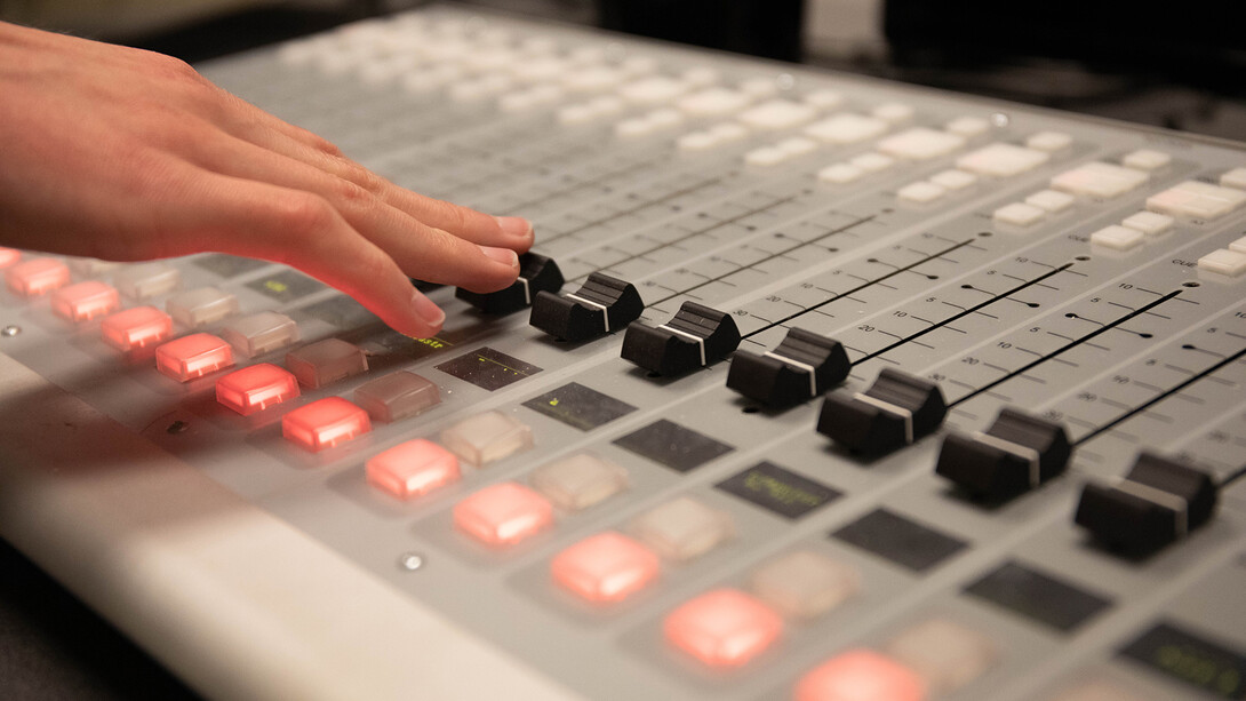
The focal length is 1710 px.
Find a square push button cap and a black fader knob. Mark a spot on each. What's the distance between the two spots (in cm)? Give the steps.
Square push button cap: pixel (723, 628), depth ~ 25.8 cm
Black fader knob: pixel (1148, 506), depth ~ 26.6 cm
Offset across the image ~ 6.9 cm
Depth offset = 26.6 - 25.8 = 0.8 cm
Distance = sqrt(offset across the image**2 + depth offset**2) = sqrt(6.9**2 + 0.8**2) = 6.9 cm
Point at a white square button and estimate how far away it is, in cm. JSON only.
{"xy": [683, 530], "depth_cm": 28.1}
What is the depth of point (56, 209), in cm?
32.3
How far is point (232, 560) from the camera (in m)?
0.293
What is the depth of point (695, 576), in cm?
27.6
